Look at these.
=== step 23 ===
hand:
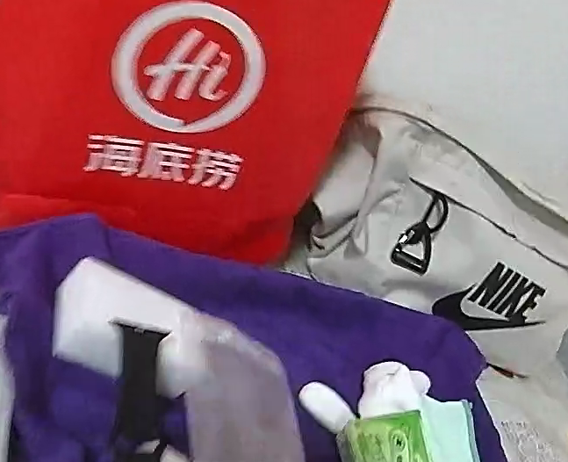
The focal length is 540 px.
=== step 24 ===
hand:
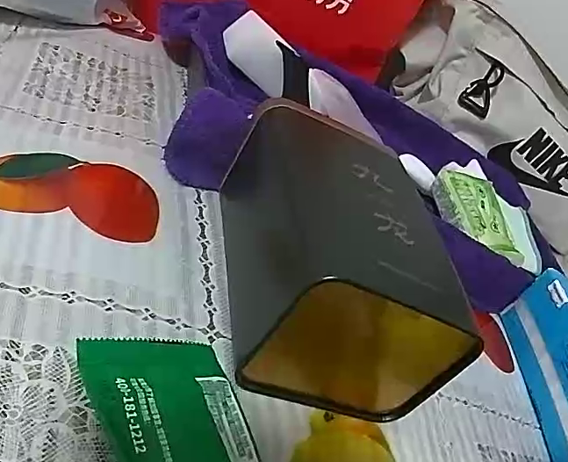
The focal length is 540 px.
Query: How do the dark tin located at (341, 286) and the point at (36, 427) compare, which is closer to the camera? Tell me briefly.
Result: The point at (36, 427) is nearer.
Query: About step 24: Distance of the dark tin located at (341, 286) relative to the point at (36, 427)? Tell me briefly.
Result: My estimate is 10.0 cm.
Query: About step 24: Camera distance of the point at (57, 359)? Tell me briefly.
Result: 15.7 cm from the camera.
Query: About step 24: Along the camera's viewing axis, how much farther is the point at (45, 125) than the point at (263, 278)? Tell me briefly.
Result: 6.1 cm behind.
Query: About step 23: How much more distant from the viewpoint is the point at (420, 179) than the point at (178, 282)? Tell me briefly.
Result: Depth difference is 6.6 cm.
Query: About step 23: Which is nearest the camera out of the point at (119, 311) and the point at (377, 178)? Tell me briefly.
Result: The point at (119, 311), by the look of it.
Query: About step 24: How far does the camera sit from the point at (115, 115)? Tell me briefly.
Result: Maybe 29.0 cm.
